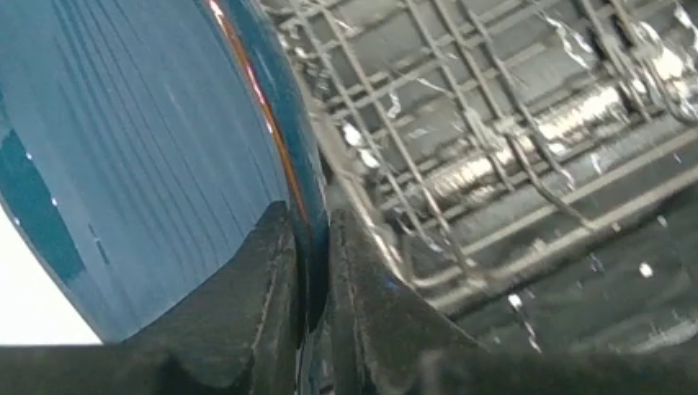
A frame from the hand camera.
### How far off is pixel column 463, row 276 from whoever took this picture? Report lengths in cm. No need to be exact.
~43 cm.

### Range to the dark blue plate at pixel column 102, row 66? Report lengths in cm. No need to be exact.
~16 cm.

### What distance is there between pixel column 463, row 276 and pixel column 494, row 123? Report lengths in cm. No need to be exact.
~9 cm.

